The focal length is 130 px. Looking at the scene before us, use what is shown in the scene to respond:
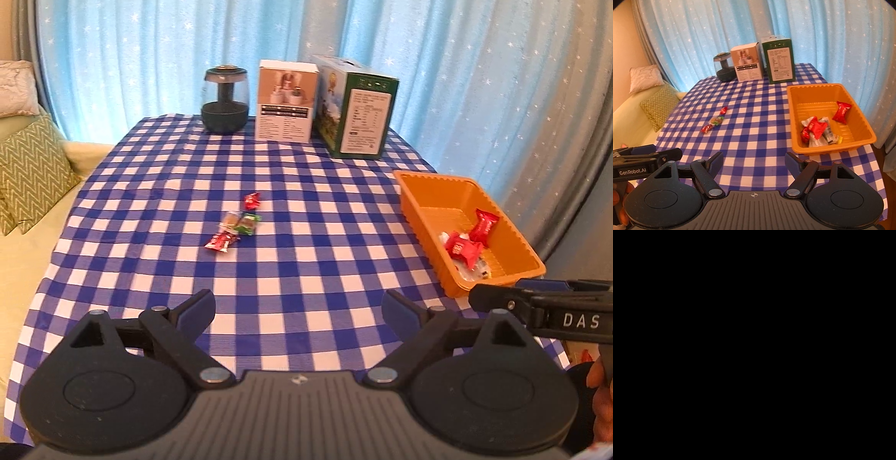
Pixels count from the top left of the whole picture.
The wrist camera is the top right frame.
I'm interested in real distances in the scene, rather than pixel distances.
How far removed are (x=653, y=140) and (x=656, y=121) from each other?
0.630 feet

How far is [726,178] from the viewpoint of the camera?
306 millimetres

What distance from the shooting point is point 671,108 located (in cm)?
117.8

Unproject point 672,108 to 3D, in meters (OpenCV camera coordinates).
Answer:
(-0.851, -0.139, 1.185)

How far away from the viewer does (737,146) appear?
14.92 inches

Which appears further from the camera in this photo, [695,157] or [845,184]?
[695,157]

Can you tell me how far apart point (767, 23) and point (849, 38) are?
0.509m

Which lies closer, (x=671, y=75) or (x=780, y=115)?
(x=780, y=115)

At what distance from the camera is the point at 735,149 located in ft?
1.217

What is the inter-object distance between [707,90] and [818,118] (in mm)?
587

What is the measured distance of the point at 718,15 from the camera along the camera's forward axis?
68.5cm

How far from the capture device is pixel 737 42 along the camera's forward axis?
82.7 centimetres

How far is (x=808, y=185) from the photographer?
0.204 ft

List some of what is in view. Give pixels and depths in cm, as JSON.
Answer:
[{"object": "orange tray", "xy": [814, 86], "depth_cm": 41.1}]

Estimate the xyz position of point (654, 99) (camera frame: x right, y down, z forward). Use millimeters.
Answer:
(-1013, -235, 1051)

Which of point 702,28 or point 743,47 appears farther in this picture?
point 702,28

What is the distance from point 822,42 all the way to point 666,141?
103.0cm

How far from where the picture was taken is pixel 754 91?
0.581m
